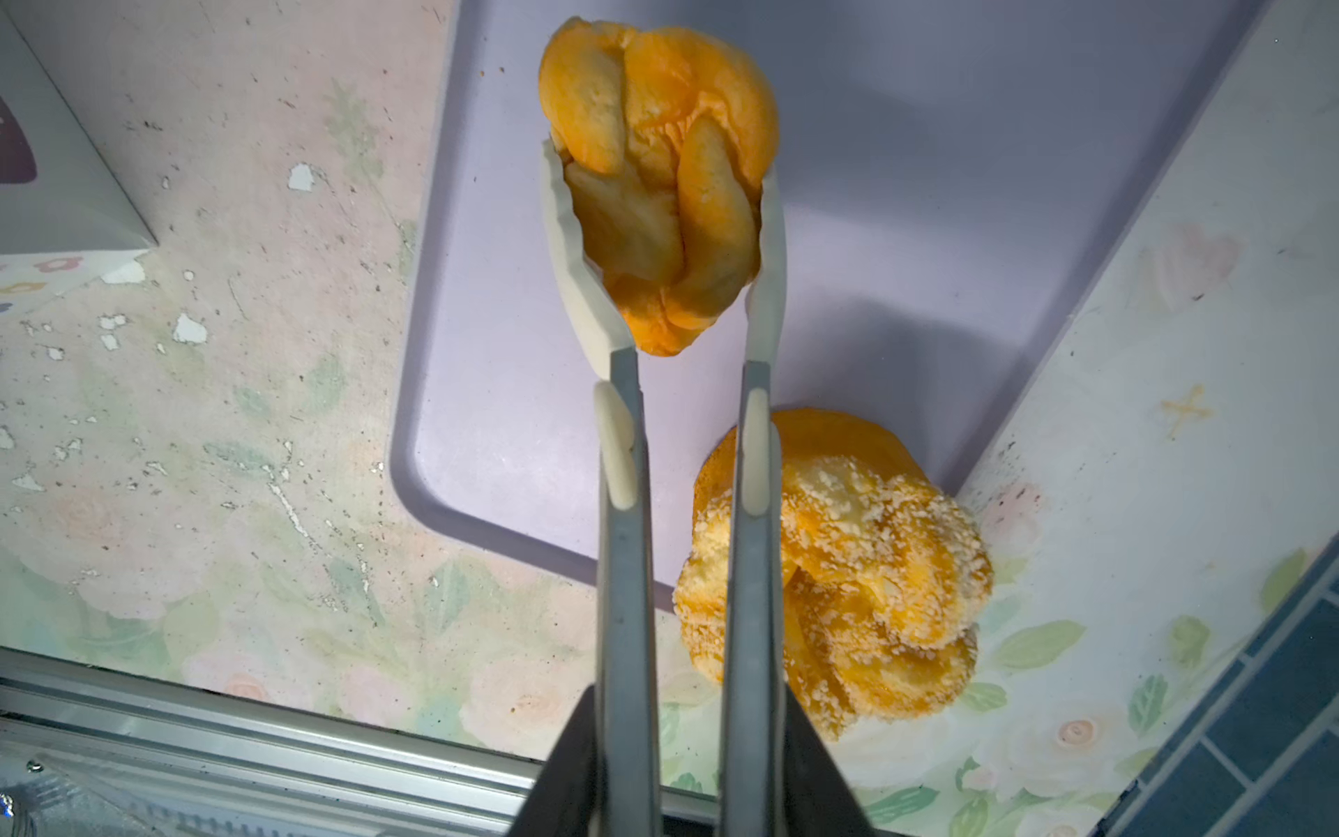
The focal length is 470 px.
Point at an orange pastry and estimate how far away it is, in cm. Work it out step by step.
Position in the image: (657, 102)
Edge pixels: (573, 201), (777, 139)
Size in pixels = √((777 − 573)² + (201 − 139)²) = 213 px
Physical size ≈ 5.8 cm
Distance from the camera = focal length × physical size ÷ size in pixels = 470 × 5.8 ÷ 213 = 12.8 cm
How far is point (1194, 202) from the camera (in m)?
0.200
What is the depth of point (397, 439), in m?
0.233
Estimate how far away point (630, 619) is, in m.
0.076
